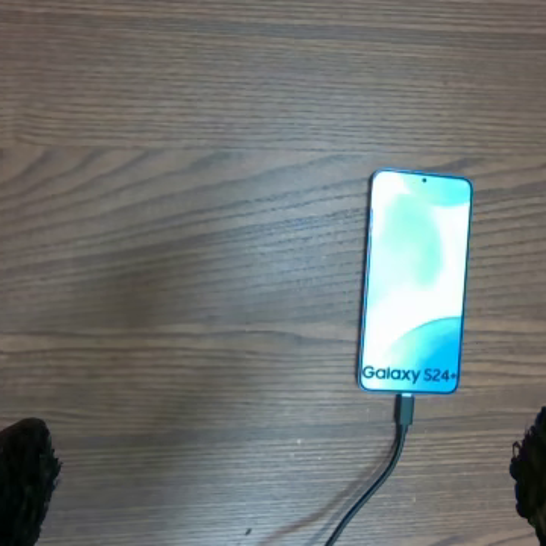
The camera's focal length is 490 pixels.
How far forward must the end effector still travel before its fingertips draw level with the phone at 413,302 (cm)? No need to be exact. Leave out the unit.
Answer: 24
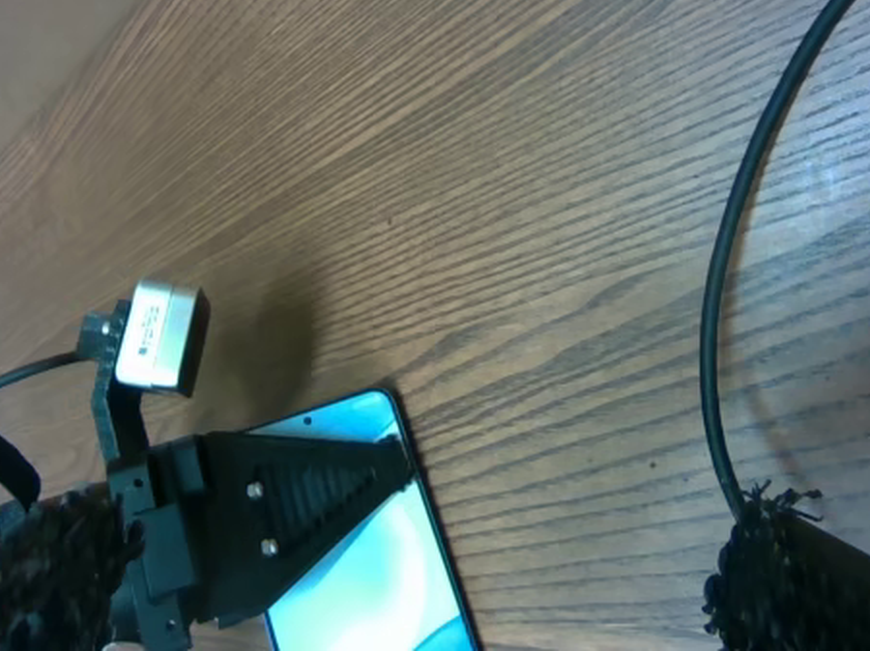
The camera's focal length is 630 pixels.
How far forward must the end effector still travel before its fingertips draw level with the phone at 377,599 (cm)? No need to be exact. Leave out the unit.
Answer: 12
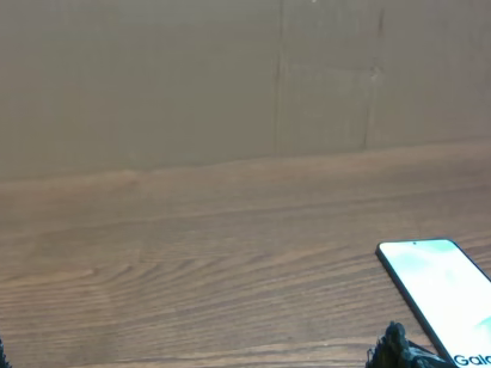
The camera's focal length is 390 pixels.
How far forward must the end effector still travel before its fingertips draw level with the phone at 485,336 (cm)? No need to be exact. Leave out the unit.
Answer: 15
